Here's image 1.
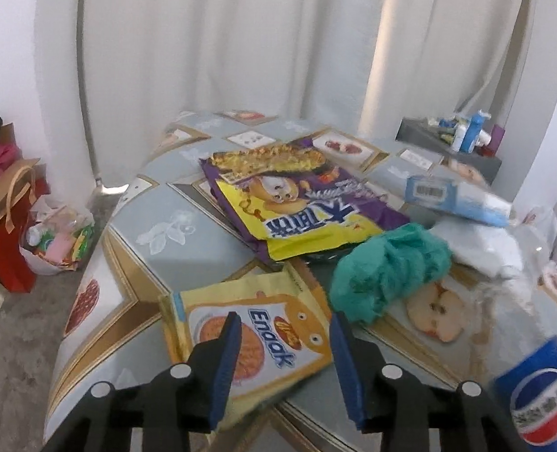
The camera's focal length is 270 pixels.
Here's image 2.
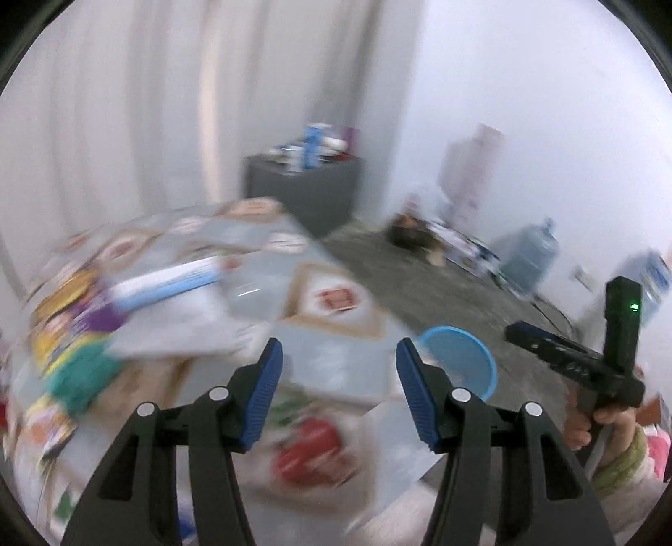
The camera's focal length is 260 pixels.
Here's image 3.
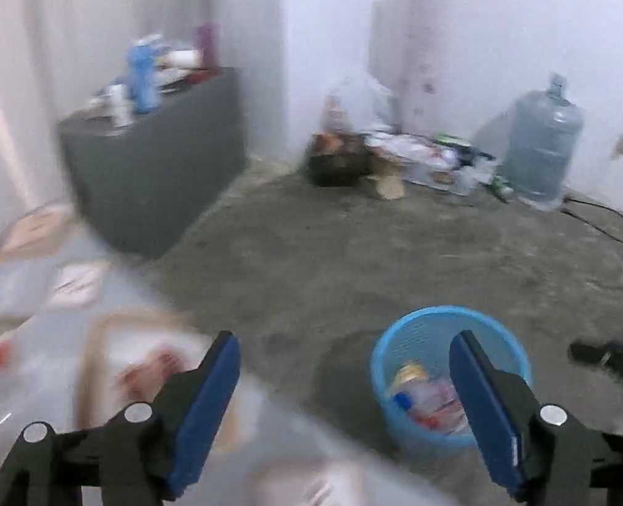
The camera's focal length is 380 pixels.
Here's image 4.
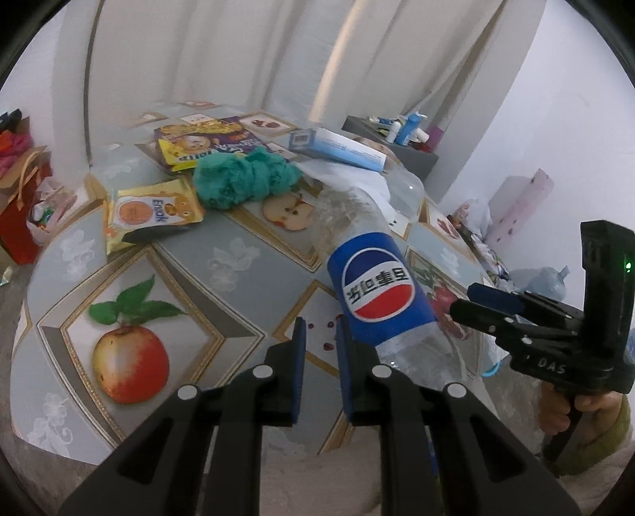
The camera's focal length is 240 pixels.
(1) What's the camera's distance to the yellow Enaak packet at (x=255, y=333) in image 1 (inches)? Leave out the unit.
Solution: 5.9
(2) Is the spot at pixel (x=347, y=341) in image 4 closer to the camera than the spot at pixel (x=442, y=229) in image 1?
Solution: yep
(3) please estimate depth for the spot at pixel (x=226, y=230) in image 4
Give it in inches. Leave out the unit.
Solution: 8.5
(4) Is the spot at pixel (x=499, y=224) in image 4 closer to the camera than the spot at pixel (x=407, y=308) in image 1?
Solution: nope
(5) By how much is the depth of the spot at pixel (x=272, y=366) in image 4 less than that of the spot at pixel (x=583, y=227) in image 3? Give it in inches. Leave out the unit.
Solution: 40.4
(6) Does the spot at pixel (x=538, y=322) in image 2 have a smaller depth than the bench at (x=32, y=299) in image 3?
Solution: nope
